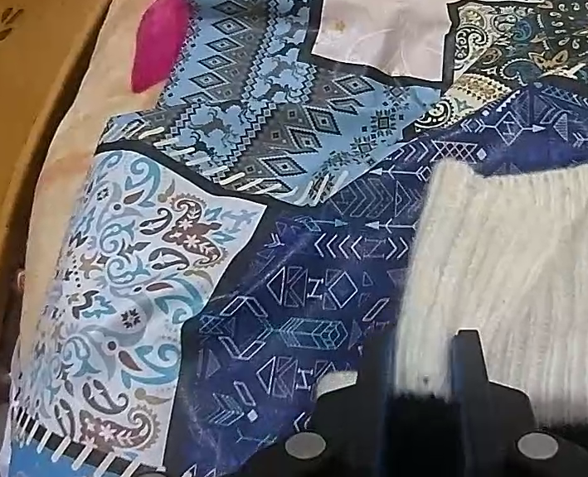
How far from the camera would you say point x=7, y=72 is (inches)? Estimated at 16.9 in.
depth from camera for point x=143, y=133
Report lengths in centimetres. It's about 25.9 cm away.
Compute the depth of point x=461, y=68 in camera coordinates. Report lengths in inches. The depth is 11.6 in.
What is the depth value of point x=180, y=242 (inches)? Point x=180, y=242 sits about 8.9 in away.
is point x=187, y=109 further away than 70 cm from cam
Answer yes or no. no
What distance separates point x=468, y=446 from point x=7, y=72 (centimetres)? About 51.4 cm, straight-line.
